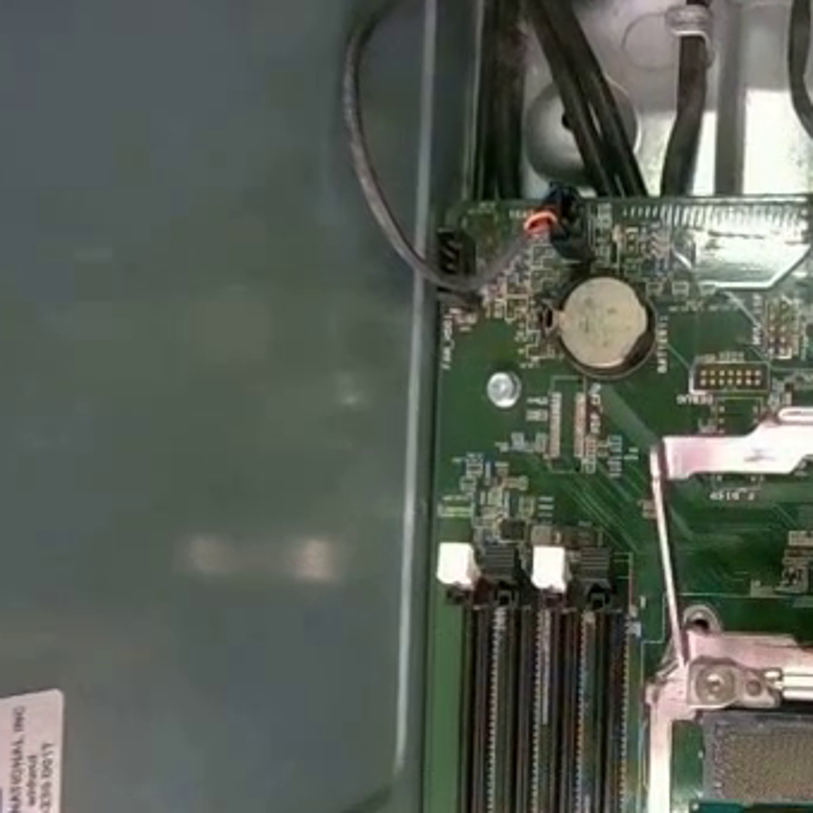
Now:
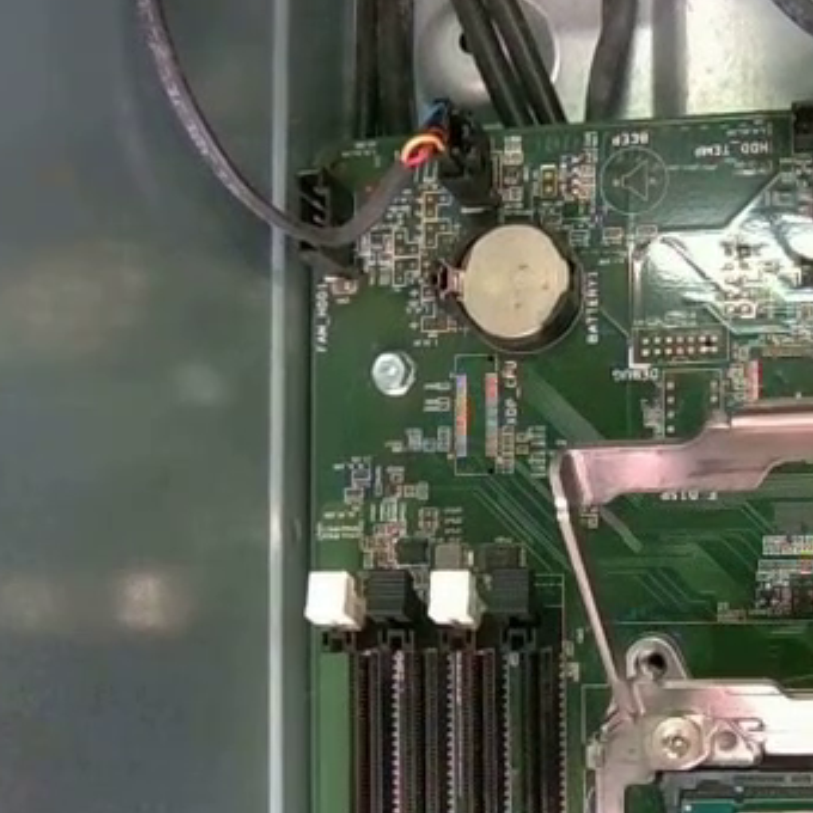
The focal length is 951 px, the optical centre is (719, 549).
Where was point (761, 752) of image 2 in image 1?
[780, 697]
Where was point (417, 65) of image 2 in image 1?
[524, 134]
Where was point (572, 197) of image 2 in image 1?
[650, 255]
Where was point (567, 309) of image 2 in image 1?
[644, 346]
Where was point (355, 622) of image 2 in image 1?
[471, 583]
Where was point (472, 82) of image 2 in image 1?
[570, 152]
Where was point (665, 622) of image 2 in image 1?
[710, 594]
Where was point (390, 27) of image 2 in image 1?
[505, 103]
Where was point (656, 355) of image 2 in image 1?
[711, 384]
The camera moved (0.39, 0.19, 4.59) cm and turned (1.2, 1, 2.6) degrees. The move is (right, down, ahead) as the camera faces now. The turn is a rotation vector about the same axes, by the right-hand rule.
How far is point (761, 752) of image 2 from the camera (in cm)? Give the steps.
Match in image 1: (780, 697)
Lens distortion: small
With the camera's turn undone = (780, 697) rotated by (-1.2, -1, -2.6) degrees = (771, 715)
Parallax in y = 715 − 752 = -37 px
Pixels from centre = 715 − 549 = 166 px
Depth = (focal length × move down − pixels from centre × move ahead) / parallax = (951 × 0.19 − 166 × 4.59) / (-37) = (180.69 − 761.94) / (-37) = -581.25 / (-37) = 15.7 cm
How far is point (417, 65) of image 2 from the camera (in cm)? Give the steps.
Match in image 1: (524, 134)
Lens distortion: small
With the camera's turn undone = (524, 134) rotated by (-1.2, -1, -2.6) degrees = (490, 165)
Parallax in y = 165 − 65 = 100 px
Pixels from centre = 165 − 549 = -384 px
Depth = (focal length × move down − pixels from centre × move ahead) / parallax = (951 × 0.19 − (-384) × 4.59) / 100 = (180.69 − (-1762.56)) / 100 = 1943.25 / 100 = 19.4 cm
